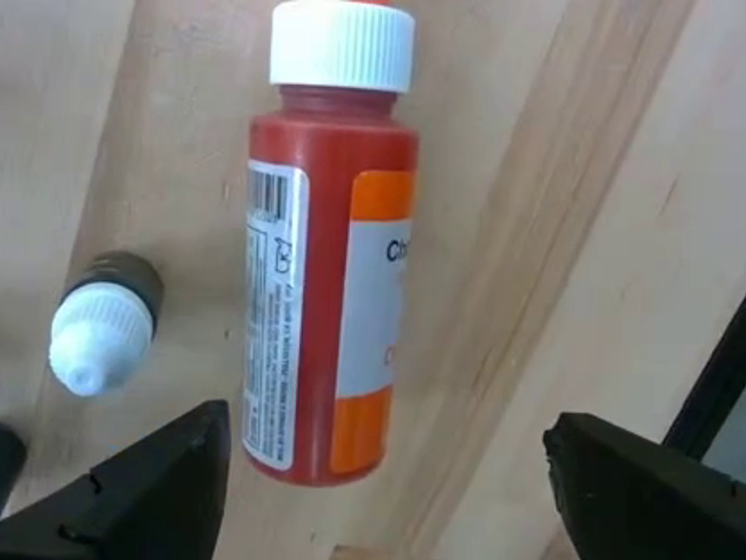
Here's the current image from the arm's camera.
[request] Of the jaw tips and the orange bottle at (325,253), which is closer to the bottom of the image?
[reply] The jaw tips.
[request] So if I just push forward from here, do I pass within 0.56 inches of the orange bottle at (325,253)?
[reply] No.
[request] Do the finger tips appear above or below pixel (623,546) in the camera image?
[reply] Above.
